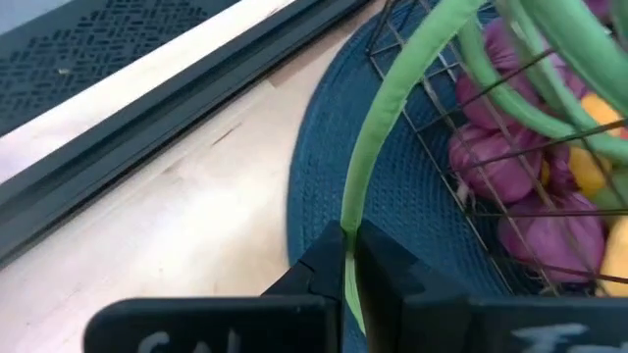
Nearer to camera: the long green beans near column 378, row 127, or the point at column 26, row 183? Pretty sure it's the long green beans near column 378, row 127.
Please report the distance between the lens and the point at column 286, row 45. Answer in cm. Roughly 16.9 centimeters from the viewpoint.
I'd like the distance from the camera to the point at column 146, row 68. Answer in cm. About 15.5 centimeters.
